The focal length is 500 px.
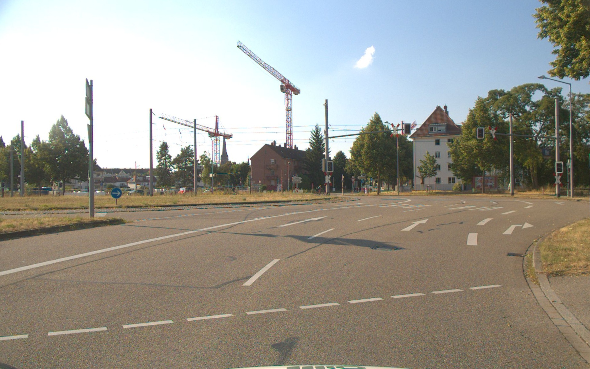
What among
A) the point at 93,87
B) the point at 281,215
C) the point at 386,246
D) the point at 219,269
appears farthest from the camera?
the point at 281,215

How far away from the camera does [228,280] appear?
782cm

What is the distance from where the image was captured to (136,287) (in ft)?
23.6

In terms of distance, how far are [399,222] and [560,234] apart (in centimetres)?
630

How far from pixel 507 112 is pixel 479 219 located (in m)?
54.2

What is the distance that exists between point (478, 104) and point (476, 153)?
6.14 metres

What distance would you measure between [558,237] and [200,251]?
8840 mm

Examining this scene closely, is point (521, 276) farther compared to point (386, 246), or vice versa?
point (386, 246)

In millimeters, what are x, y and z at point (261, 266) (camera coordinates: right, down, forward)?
(-706, 1490, 9168)

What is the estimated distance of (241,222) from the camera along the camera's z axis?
1927 cm

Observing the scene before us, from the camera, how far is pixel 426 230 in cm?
1563

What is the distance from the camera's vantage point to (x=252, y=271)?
339 inches

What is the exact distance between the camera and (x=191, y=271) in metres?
8.49

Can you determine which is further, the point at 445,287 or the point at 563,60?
the point at 563,60

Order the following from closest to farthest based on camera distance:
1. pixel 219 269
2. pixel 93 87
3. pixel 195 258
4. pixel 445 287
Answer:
pixel 445 287, pixel 219 269, pixel 195 258, pixel 93 87

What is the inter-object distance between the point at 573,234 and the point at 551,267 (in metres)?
5.14

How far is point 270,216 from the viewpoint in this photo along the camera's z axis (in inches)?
876

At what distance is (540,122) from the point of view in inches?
2629

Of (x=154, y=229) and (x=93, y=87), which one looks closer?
(x=154, y=229)

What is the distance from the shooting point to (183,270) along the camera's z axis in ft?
28.4

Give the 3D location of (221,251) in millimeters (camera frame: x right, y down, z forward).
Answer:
(-1776, 1508, 11271)

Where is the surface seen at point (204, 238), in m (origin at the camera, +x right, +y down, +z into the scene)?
(-2.72, 1.53, 14.10)

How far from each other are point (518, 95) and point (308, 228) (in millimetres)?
55930
